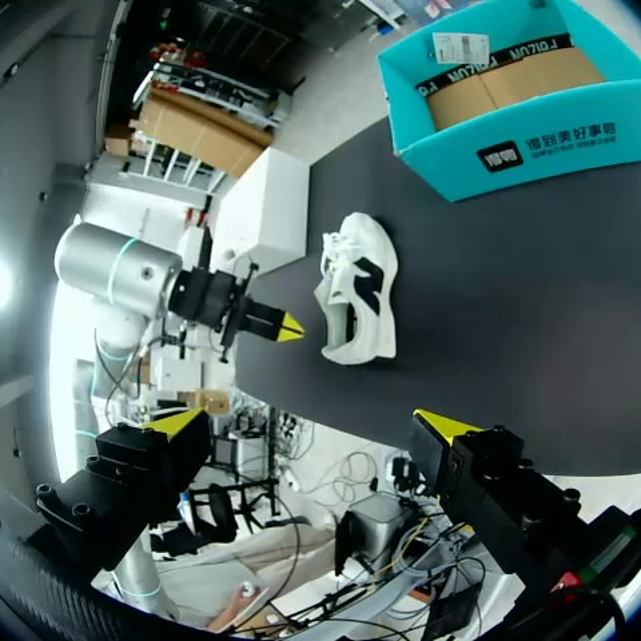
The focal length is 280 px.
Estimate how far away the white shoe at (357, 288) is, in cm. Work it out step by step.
True span ~ 12.8 cm
Edge pixels: (317, 287), (390, 289)
Apparent span = sqrt((390 - 317)**2 + (289 - 287)**2) = 73 px
Distance from the camera = focal length * true span / apparent span = 280 * 12.8 / 73 = 49.1 cm
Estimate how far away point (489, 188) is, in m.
0.338
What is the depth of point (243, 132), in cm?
295.9
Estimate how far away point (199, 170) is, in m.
4.865
